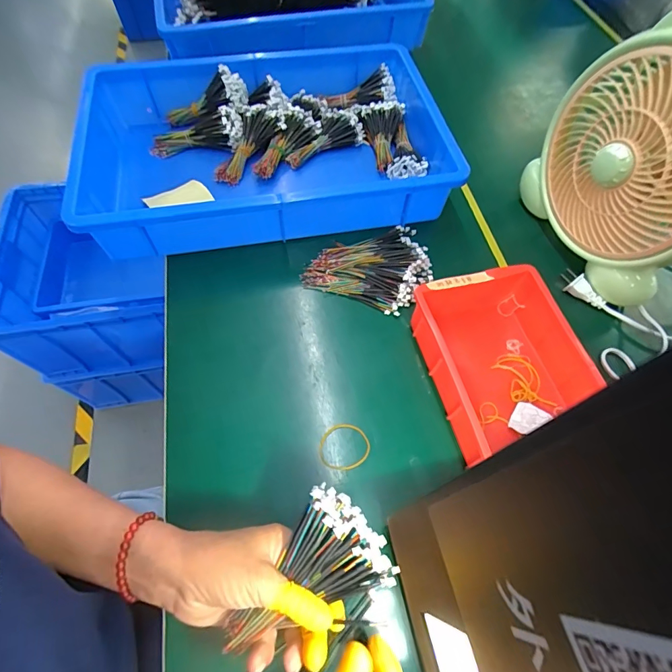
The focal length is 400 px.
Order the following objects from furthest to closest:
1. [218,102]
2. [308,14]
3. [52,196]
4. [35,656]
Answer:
[52,196]
[308,14]
[218,102]
[35,656]

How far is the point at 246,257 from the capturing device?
495mm

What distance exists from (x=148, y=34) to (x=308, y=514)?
244.3 cm

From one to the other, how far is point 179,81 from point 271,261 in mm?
305

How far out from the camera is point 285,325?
17.20 inches

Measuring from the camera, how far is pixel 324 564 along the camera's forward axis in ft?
0.921

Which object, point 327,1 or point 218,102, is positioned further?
point 327,1

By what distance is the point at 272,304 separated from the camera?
456 millimetres

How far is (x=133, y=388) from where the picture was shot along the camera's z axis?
1102 mm

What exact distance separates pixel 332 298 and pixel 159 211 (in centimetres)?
20.4

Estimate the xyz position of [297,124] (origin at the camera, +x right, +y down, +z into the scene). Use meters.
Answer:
(-0.055, -0.308, 0.578)

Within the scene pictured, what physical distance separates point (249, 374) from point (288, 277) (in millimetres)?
134

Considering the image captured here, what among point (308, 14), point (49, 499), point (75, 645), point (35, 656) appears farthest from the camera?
point (308, 14)

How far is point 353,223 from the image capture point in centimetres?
49.9

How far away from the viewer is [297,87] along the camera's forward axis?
610 millimetres

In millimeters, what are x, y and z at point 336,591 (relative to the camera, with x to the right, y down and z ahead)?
(0, 177, 275)

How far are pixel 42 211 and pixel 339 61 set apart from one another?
805 millimetres

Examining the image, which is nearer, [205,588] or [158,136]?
[205,588]

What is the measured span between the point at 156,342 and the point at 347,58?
691 mm

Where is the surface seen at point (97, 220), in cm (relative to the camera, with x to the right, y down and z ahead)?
(-23.4, -11.3, 39.0)

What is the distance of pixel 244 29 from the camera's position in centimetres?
61.4

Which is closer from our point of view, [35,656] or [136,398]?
[35,656]

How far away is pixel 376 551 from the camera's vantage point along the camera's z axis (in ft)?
0.920
